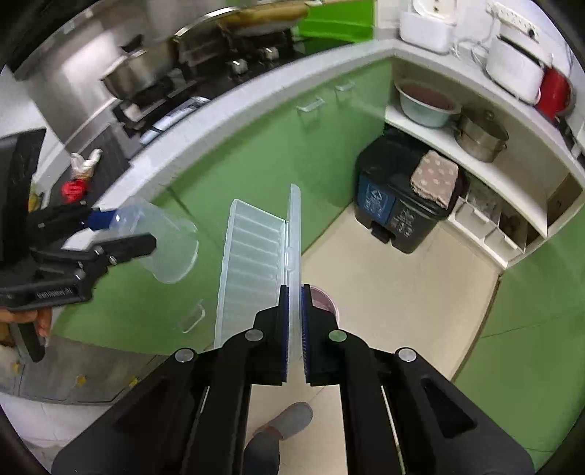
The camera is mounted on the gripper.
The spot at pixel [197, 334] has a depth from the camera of 0.699 m.
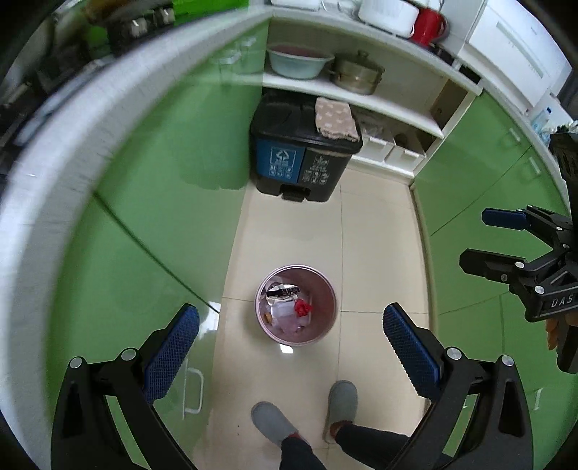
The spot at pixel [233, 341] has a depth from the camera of 0.735 m.
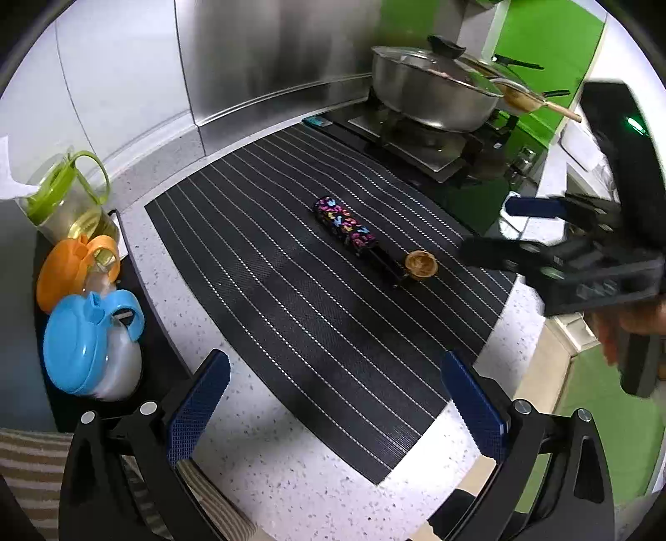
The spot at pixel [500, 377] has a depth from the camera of 0.220 m.
